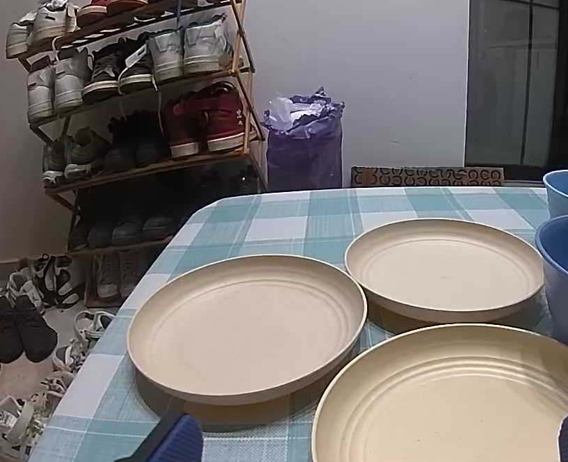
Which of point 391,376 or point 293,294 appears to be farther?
point 293,294

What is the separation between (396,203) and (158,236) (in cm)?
78.0

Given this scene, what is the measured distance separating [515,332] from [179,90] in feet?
3.50

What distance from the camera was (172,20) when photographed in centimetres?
114.5

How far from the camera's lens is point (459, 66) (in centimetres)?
116.2

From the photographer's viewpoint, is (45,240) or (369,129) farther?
(45,240)

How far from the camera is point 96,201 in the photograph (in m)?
1.31

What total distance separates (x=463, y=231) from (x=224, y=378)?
1.042 ft

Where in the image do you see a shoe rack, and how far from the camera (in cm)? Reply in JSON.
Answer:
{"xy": [142, 104], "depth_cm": 120.0}

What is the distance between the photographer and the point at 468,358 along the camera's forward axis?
265 millimetres

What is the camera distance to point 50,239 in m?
1.59

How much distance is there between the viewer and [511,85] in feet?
5.70

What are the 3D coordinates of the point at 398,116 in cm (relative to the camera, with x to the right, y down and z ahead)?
(33.6, -35.7, 124.4)

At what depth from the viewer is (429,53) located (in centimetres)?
116.1

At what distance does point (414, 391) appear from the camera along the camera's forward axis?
0.819 feet

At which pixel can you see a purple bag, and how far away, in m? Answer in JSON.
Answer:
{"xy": [305, 146], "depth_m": 0.988}

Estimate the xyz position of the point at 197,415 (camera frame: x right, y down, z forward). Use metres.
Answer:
(-0.064, 0.121, 0.269)

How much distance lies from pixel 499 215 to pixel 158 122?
94.1 centimetres

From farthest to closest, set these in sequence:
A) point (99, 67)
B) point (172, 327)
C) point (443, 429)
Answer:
point (99, 67), point (172, 327), point (443, 429)
